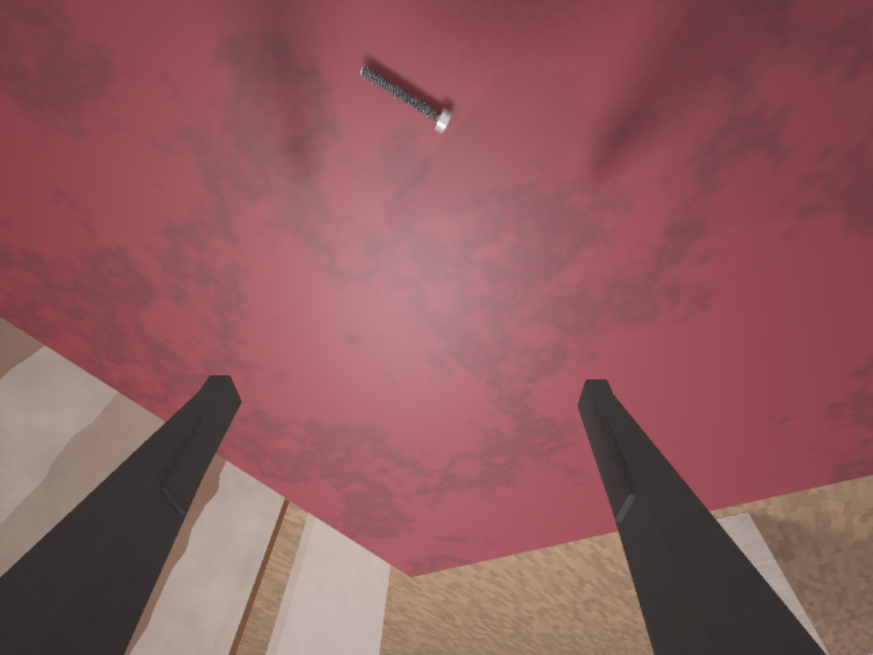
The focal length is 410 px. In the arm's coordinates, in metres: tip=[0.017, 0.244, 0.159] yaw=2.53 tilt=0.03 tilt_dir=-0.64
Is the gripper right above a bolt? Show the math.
Bolt: pixel (408, 98)
Where the gripper would land: (425, 266)
Offset right in the picture: about -0.004 m
Offset up in the picture: about 0.067 m
Picture right, in the arm's axes = (cos(yaw), sin(yaw)) = (cos(2.53), sin(2.53)) = (-0.819, 0.574)
Picture up, in the arm's axes = (-sin(yaw), cos(yaw)) = (-0.574, -0.819)
Move = offset right * picture right + offset up * picture up = -0.004 * (-0.819, 0.574) + 0.067 * (-0.574, -0.819) = (-0.035, -0.057) m
Target = tip + move = (0.017, 0.244) + (-0.035, -0.057) = (-0.018, 0.187) m
Length of the move = sqrt((-0.035)^2 + (-0.057)^2) = 0.067 m
Lined up (within 0.02 m)? 0.067 >= 0.02, so no
